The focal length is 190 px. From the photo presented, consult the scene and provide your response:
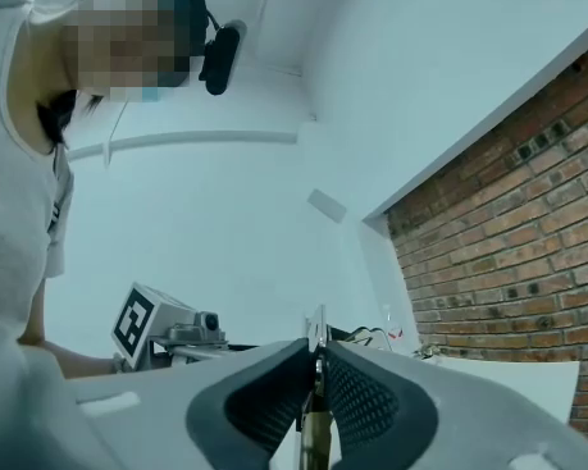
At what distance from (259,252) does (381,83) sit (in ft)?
3.21

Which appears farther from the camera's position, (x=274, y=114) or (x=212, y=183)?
(x=274, y=114)

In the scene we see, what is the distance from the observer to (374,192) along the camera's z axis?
85.2cm

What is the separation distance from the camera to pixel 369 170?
86.9 centimetres

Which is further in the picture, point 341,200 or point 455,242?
point 341,200

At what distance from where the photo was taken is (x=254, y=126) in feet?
3.93

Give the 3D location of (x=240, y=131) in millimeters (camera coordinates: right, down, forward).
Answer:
(-346, -655, 1156)

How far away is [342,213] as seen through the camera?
1039mm

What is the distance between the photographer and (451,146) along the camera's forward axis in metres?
0.48

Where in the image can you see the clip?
(315, 438)

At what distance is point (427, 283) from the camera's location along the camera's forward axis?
2.440 ft

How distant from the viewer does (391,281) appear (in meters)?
0.88

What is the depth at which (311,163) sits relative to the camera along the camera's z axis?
1.18 metres

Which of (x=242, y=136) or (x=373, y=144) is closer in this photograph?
(x=373, y=144)

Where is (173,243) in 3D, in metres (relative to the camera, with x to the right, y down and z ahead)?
(-0.578, 0.036, 0.870)

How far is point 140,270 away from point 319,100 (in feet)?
4.99

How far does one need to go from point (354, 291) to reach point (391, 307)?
351 millimetres

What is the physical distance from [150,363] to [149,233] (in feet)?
3.08
